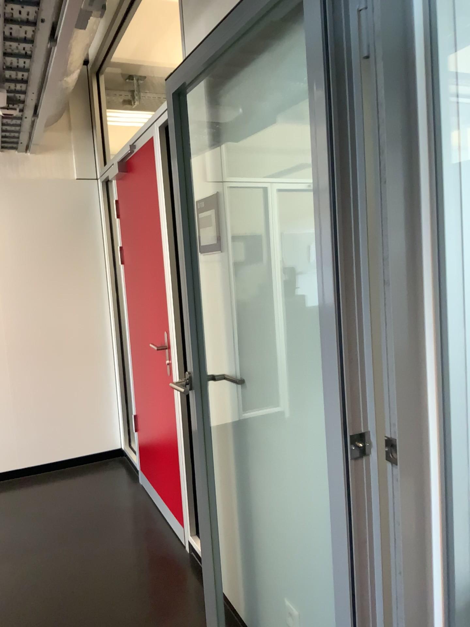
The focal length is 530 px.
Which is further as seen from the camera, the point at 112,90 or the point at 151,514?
the point at 112,90

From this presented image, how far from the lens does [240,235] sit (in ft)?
5.68

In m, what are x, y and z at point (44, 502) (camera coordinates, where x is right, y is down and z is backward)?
(-1.23, 1.22, -3.36)

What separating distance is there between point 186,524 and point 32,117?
7.06ft

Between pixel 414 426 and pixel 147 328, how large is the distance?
7.58 feet

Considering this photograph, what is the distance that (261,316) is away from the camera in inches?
65.0

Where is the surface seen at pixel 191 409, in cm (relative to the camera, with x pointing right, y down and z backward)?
(-16, 34, -184)

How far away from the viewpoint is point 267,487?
1.73 metres

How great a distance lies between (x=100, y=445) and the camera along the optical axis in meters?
4.06

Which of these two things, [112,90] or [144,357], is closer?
[144,357]

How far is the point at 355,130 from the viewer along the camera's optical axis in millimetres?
1052

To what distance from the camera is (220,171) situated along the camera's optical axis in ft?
6.03

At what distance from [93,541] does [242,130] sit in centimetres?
229

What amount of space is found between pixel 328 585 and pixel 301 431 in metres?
0.41

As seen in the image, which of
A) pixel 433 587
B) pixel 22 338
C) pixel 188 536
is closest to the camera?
pixel 433 587

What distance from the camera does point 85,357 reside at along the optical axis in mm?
3982

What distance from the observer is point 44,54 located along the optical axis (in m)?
2.08

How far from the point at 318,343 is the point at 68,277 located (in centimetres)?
294

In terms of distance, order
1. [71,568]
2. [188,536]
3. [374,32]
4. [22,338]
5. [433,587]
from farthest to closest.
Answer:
[22,338] > [71,568] > [188,536] > [433,587] > [374,32]

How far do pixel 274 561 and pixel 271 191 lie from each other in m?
1.18

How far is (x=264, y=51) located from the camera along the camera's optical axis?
1479 millimetres

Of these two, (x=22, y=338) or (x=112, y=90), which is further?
(x=112, y=90)

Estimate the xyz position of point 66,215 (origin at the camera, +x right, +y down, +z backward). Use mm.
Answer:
(-1248, -706, -3861)
